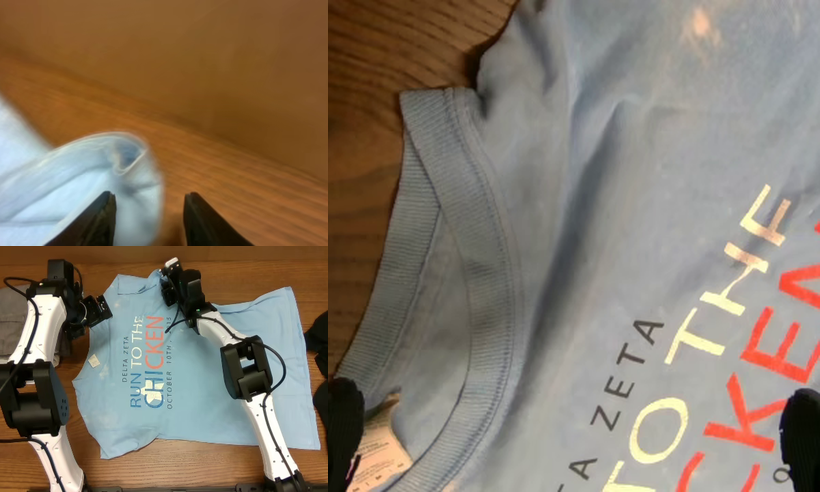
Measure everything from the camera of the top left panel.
Along the camera's viewing axis, the surface at (x=34, y=226) is 11 cm out.
Along the camera's viewing axis, the brown wall near (x=205, y=62) is 13 cm out.
Along the camera's viewing axis, the sleeve near (x=70, y=184) is 13 cm out.
Along the camera's viewing axis, the surface at (x=201, y=19) is 11 cm out.
Along the camera's viewing axis, the surface at (x=314, y=100) is 12 cm out.
Along the camera's viewing axis, the surface at (x=72, y=106) is 16 cm out.
In this image, the depth of the surface at (x=236, y=24) is roughly 11 cm.
Between the surface at (x=182, y=234) and the surface at (x=6, y=49), the one more in the foreground is the surface at (x=182, y=234).
